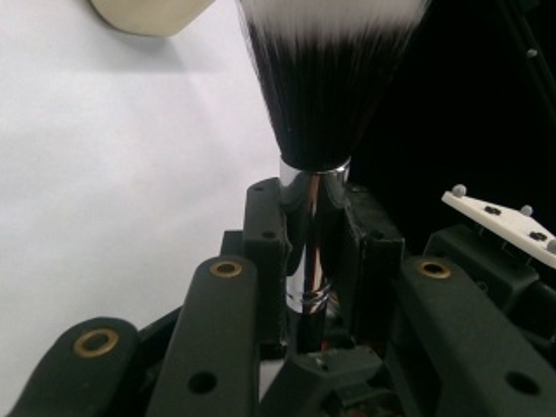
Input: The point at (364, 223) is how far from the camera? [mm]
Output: Depth: 84mm.
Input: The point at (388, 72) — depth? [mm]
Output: It's roughly 72mm from the lens.
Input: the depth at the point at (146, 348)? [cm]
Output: Depth: 6.4cm.
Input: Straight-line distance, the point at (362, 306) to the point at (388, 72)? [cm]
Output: ~4.8cm
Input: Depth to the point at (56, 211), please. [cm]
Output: Estimated at 17.3cm.
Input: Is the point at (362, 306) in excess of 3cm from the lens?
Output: yes
